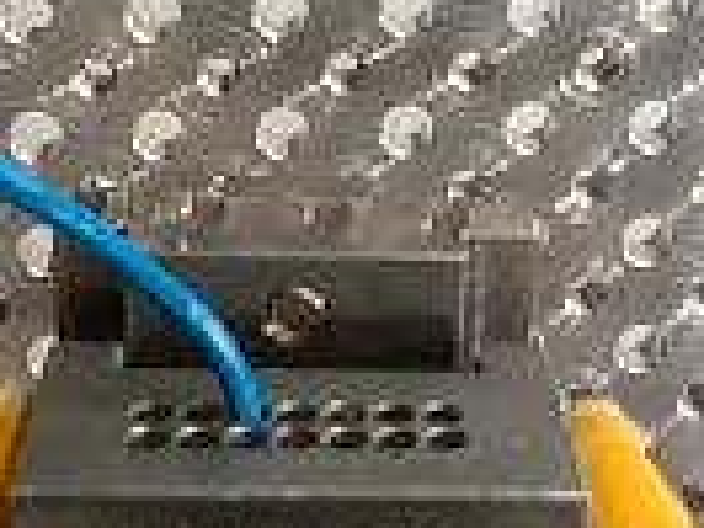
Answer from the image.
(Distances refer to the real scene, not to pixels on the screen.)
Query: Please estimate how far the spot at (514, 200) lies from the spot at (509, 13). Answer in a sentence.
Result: Taking depth into account, the spot at (514, 200) and the spot at (509, 13) are 3.1 cm apart.
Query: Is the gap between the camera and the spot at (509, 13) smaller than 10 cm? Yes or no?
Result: No.
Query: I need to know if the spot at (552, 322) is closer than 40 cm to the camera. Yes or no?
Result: Yes.
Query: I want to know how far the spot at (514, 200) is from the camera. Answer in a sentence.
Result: Seen from the camera, the spot at (514, 200) lies at a depth of 26.3 cm.
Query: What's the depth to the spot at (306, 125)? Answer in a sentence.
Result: The z-distance from the camera to the spot at (306, 125) is 25.6 cm.
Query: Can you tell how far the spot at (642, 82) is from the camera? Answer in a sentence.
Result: Relative to the camera, the spot at (642, 82) sits at a depth of 25.6 cm.
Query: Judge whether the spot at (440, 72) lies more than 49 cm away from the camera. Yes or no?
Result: No.
